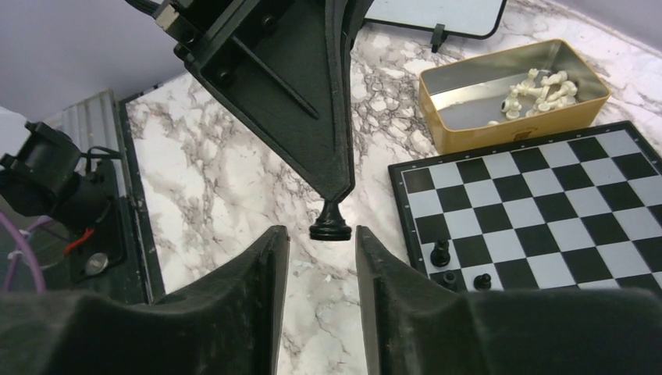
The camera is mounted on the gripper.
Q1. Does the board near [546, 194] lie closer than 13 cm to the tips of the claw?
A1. No.

